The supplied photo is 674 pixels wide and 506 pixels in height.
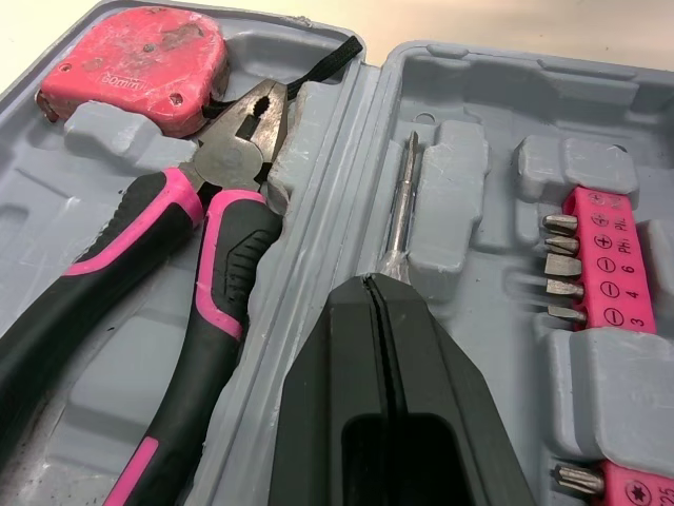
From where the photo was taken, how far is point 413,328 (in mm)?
72

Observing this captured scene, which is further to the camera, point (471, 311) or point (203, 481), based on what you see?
point (471, 311)

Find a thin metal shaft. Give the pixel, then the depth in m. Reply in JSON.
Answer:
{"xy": [400, 211], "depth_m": 0.123}

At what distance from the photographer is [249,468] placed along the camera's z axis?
0.087 meters

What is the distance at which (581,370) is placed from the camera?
9.7 centimetres

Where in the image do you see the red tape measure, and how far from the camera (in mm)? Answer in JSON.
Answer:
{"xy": [137, 62], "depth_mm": 156}

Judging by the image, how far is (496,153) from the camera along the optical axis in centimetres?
14.7

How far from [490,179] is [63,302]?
0.130 m

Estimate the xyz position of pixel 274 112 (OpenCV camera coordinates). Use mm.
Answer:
(-22, -51, 147)

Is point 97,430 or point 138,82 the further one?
point 138,82

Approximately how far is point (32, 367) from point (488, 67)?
17.2cm

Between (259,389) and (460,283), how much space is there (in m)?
0.062

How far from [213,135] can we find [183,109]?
19 mm

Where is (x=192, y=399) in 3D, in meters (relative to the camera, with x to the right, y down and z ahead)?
(-0.032, 0.032, 0.094)

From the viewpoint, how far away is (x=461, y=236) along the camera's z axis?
0.117 metres

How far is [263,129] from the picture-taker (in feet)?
0.468

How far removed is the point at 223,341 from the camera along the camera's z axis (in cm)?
10.2

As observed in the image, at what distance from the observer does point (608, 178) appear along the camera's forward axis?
12.6 centimetres

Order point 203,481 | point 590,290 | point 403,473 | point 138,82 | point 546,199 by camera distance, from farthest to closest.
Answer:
point 138,82, point 546,199, point 590,290, point 203,481, point 403,473
